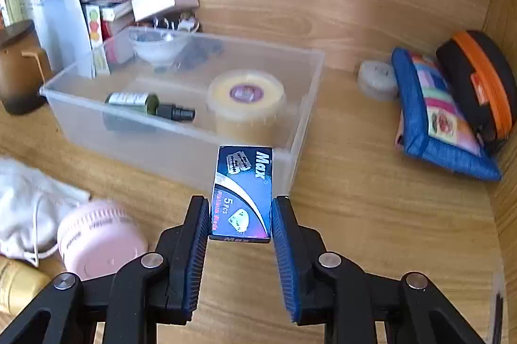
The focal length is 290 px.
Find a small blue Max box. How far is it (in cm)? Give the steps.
Location: (242, 192)
Edges: (213, 192), (272, 195)
Apparent span = sqrt((272 - 213)^2 + (195 - 192)^2) = 59 px
Actual span: about 2.5 cm
Depth = focal length * actual span / apparent span = 290 * 2.5 / 59 = 12.3 cm
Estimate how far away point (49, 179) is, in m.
0.22
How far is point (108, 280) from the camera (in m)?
0.07
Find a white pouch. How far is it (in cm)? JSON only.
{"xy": [18, 207], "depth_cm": 16.8}
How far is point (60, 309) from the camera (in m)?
0.05
